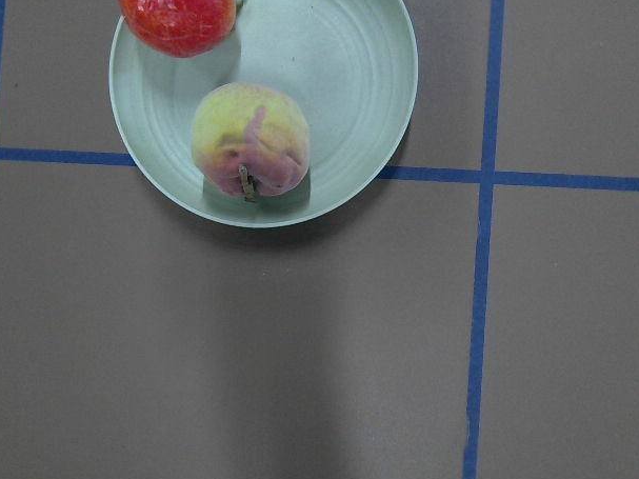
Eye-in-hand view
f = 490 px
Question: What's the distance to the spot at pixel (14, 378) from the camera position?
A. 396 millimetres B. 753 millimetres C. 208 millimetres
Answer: A

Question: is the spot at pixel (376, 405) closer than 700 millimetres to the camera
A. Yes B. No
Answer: A

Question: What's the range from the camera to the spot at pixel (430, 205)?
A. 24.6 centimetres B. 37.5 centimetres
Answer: B

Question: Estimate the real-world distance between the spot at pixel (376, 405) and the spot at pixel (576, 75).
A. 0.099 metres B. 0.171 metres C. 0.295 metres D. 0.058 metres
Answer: C

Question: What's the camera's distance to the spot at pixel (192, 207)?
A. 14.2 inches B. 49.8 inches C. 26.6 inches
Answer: A

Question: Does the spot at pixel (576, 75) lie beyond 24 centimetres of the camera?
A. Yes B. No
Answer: A

